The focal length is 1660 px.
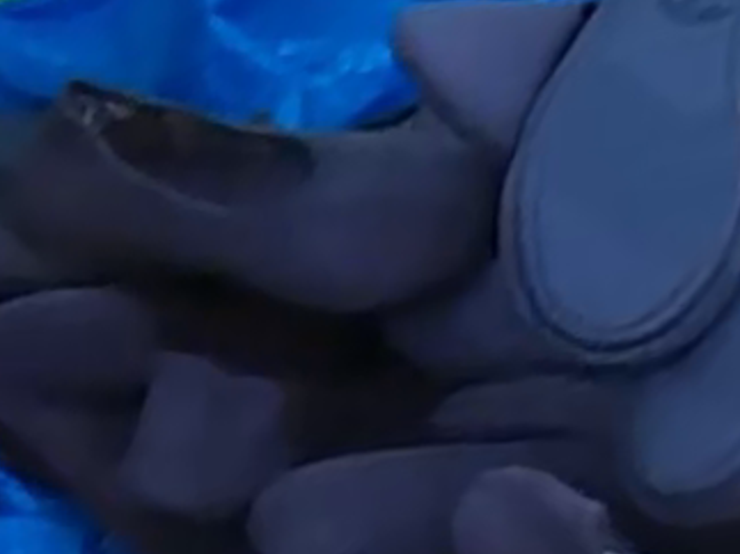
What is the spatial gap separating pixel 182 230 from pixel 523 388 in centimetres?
18.6

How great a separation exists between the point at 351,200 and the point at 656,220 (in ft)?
0.52

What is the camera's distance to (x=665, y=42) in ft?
2.36

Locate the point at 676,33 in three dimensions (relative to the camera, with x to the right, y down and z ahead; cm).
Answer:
(12.9, -10.4, 71.9)

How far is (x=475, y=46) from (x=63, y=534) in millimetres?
335

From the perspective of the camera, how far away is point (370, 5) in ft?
3.82

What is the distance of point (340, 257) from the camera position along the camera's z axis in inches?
31.40

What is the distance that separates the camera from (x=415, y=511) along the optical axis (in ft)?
2.43

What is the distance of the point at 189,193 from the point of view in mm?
837

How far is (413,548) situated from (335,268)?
0.469 ft

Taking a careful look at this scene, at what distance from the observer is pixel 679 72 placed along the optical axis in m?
0.71

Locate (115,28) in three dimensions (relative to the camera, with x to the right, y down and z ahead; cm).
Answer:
(-16.4, -16.1, 106.3)

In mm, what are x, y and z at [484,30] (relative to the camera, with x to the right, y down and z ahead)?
(50, -107, 731)

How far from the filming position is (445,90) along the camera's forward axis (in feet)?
2.36

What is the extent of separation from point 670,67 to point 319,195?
181 mm

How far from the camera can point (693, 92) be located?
705mm

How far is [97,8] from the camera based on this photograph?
107.7 cm

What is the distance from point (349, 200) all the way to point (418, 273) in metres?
0.05
